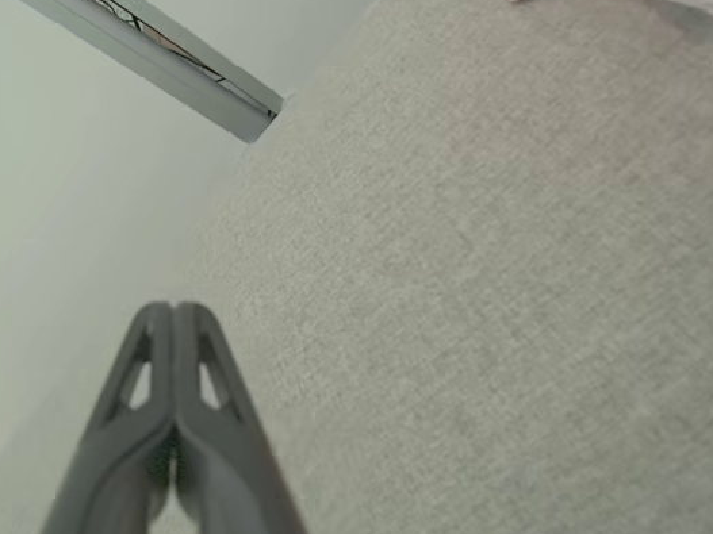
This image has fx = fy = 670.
Of point 39,362 and point 340,95, the one in front from the camera's view is point 340,95.
Measured from the camera, the closer of point 77,45 and point 528,511 is point 528,511.
Point 528,511 and point 340,95 sit about 24.4 cm from each other.
The camera sees point 238,53 at a depth of 67.3 cm.
Of the pair point 75,31 and point 616,396, the one farther out is point 75,31.
A string stretched from point 39,362 to point 238,53 would measure 49.9 cm.
